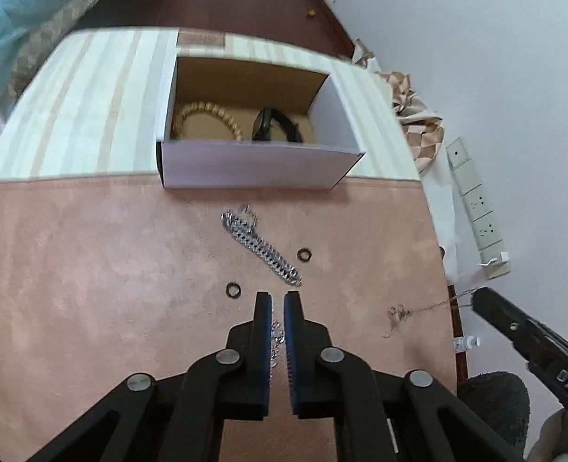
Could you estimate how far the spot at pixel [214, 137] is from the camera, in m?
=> about 0.29 meters
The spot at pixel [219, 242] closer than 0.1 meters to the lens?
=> nope
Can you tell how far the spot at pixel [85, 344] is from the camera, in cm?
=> about 18 centimeters
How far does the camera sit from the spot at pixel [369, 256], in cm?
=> about 30 centimeters
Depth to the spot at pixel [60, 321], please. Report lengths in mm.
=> about 175 millimeters
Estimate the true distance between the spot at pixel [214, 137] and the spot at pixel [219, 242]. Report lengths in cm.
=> about 12 centimeters
